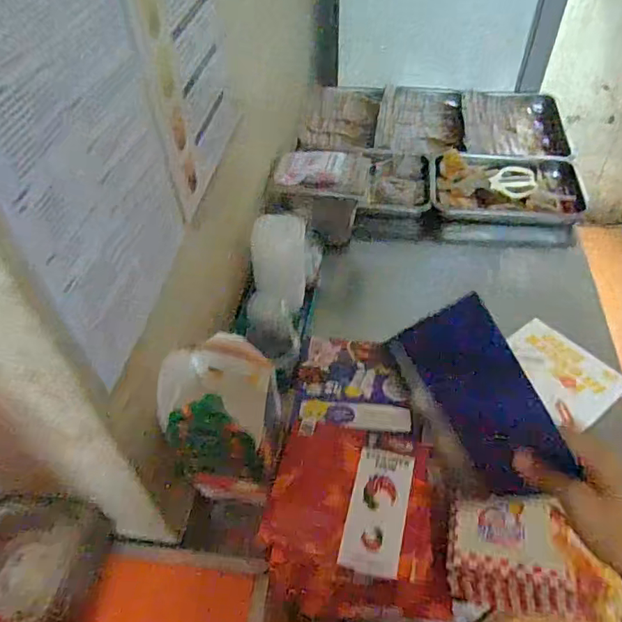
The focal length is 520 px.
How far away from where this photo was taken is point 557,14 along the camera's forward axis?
1.235 m

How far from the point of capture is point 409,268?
3.646 feet

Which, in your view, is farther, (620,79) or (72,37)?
(620,79)

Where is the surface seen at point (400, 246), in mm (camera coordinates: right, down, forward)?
(192, -138, 1109)

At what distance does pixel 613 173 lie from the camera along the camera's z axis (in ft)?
6.697

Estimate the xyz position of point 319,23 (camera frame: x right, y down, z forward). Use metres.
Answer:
(0.021, -0.692, 1.249)

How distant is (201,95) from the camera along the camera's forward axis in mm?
586

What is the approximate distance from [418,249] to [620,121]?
140.7cm

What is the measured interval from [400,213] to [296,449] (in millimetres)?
619

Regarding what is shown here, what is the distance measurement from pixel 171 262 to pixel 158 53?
196mm

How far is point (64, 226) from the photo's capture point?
35.7cm

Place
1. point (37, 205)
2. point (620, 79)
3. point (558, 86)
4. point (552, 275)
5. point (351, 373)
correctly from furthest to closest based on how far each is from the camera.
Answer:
point (558, 86), point (620, 79), point (552, 275), point (351, 373), point (37, 205)

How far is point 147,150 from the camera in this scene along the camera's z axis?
0.472 meters

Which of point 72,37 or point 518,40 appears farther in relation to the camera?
point 518,40

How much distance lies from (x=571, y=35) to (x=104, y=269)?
79.79 inches

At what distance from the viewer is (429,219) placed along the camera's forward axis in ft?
3.603

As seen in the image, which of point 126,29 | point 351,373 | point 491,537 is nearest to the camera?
point 126,29

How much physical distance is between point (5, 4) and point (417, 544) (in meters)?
0.596

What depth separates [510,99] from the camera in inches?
53.22

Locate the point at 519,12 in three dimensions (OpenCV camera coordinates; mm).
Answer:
(500, -717, 1245)

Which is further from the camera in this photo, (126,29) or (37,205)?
(126,29)

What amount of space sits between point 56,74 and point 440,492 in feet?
1.819

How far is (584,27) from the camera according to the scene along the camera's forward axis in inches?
71.97
